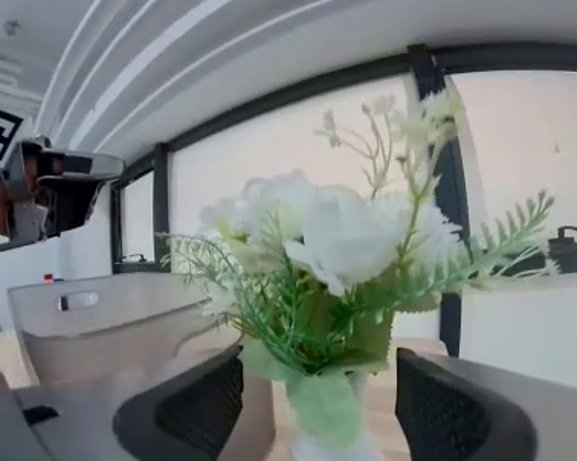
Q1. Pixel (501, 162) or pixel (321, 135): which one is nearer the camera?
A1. I'd say pixel (501, 162).

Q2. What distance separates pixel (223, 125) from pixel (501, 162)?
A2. About 1342 mm.

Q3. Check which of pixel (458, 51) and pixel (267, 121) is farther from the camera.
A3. It's pixel (267, 121).

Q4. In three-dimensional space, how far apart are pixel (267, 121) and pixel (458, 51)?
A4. That's roughly 923 mm.

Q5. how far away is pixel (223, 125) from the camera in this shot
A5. It's roughly 1248 mm from the lens.

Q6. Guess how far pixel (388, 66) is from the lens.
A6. Estimated at 797 mm.

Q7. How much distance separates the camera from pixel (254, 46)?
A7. About 780 mm.

